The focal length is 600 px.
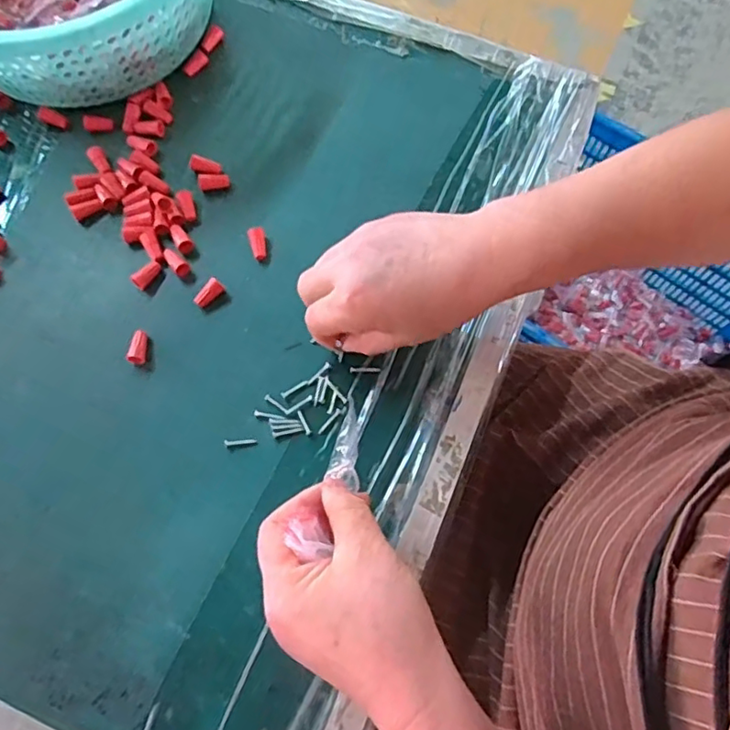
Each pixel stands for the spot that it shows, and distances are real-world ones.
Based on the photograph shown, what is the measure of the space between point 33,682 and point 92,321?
23.4cm

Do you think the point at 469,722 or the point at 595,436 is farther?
the point at 595,436

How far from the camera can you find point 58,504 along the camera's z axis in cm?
38.6

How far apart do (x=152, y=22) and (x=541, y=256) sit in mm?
336

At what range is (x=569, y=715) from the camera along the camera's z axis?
0.963 feet

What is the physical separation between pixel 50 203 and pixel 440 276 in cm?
32.6

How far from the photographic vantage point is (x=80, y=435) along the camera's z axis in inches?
15.60

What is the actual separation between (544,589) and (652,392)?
0.19 meters

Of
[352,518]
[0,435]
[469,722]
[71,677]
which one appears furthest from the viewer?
[0,435]

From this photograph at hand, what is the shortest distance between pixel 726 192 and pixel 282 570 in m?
0.30

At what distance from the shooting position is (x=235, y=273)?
44.2 cm

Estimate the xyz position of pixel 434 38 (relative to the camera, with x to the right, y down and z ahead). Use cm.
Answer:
(6.0, -28.1, 51.5)

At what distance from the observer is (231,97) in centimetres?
50.1

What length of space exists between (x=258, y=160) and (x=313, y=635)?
1.170 ft

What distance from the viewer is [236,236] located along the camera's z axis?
0.45 meters

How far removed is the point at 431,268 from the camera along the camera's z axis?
1.100 feet

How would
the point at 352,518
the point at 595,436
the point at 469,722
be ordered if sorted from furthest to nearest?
1. the point at 595,436
2. the point at 352,518
3. the point at 469,722

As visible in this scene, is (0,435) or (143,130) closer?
(0,435)

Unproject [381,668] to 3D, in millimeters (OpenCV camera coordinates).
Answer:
(7, 133, 262)

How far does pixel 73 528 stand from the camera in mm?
382

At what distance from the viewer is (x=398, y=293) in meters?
0.34

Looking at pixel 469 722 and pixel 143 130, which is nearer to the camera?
pixel 469 722

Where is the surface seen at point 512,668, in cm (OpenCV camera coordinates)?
(8.7, 18.0, 35.4)
